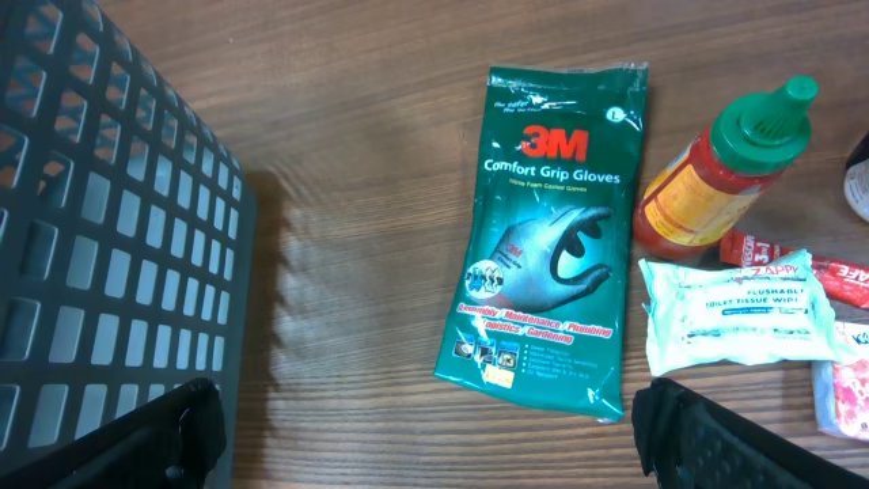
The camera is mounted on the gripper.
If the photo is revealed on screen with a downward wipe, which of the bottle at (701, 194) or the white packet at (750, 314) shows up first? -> The bottle
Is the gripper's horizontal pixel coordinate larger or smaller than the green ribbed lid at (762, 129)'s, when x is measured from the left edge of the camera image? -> Smaller
